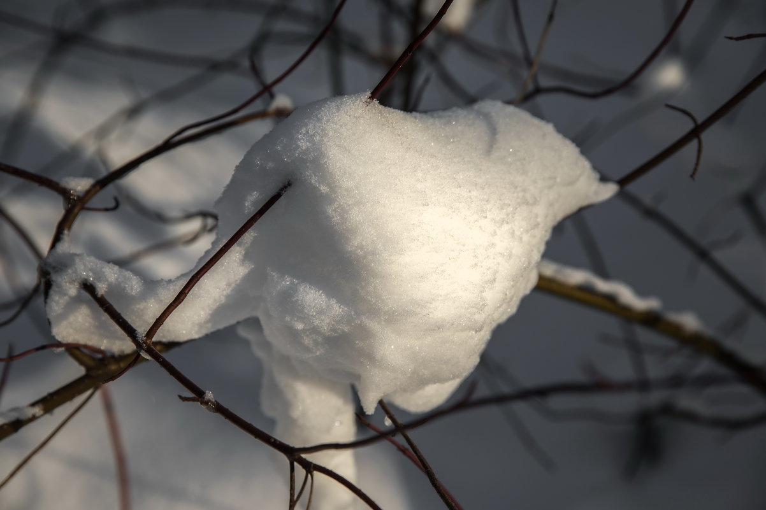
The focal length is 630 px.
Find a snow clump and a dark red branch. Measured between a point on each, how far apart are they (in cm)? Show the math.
Snow clump: at (361, 260), depth: about 25.0 cm
Dark red branch: at (212, 263), depth: about 23.0 cm
Offset across the image: about 5.4 cm
Depth offset = 25.0 - 23.0 = 2.0 cm
Straight-line distance = sqrt(offset across the image^2 + depth offset^2) = sqrt(5.4^2 + 2.0^2) = 5.8 cm
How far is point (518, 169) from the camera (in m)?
0.27
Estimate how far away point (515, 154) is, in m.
0.28
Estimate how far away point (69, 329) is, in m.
0.27
